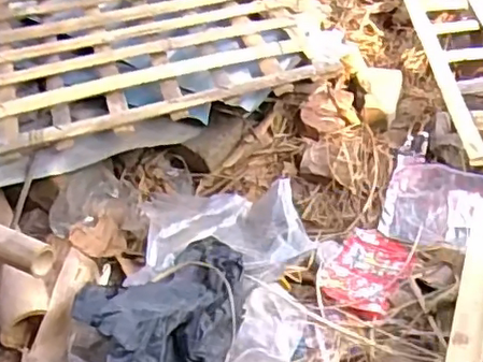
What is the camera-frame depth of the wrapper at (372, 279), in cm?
87.5
